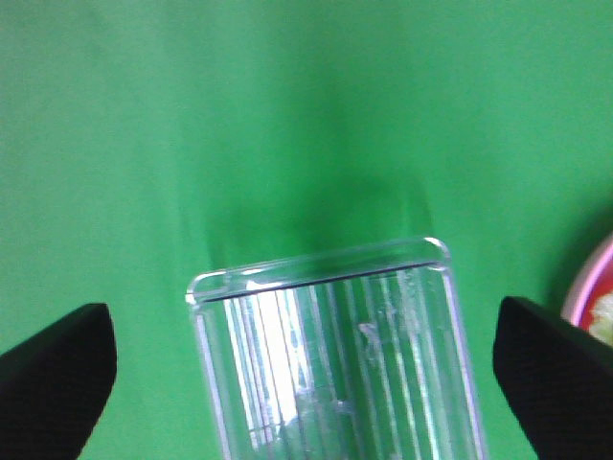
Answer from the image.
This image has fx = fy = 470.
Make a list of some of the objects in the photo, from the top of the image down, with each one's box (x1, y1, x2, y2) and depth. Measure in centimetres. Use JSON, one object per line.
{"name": "red bowl", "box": [562, 235, 613, 331], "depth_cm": 25.7}
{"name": "clear plastic container", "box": [186, 239, 487, 460], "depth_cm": 28.9}

